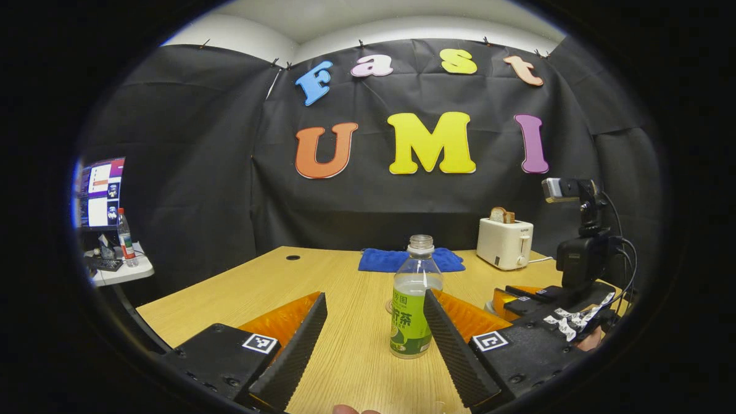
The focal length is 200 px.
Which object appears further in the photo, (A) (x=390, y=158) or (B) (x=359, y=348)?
(A) (x=390, y=158)

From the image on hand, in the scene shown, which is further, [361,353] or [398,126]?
[398,126]

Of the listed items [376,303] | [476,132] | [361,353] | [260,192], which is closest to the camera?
[361,353]

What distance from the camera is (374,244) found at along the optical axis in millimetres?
763

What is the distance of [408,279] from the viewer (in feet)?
0.634

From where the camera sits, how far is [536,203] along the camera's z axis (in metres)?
0.605

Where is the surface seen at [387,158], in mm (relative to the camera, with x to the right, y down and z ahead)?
(77, -215, 750)

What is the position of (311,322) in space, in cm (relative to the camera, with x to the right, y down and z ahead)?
(-3.5, 7.8, 9.5)

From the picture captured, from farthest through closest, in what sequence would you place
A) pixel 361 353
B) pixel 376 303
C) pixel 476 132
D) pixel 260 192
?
pixel 260 192
pixel 476 132
pixel 376 303
pixel 361 353

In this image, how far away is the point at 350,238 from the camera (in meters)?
0.781

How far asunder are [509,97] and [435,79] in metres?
0.365

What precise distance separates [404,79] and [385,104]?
7.57 inches

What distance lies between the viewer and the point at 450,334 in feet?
0.252

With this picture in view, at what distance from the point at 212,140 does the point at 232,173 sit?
21.3 centimetres

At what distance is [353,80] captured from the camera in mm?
823

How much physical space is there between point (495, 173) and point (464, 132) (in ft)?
0.721

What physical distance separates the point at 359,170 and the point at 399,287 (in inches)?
25.19

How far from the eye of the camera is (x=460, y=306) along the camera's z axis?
10.6 centimetres

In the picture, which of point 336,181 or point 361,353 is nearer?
point 361,353

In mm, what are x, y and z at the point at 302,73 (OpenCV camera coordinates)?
(-410, -950, 907)

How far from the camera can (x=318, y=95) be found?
0.870 m

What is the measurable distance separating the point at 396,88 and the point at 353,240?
0.796 metres

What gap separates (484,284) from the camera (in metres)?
0.402
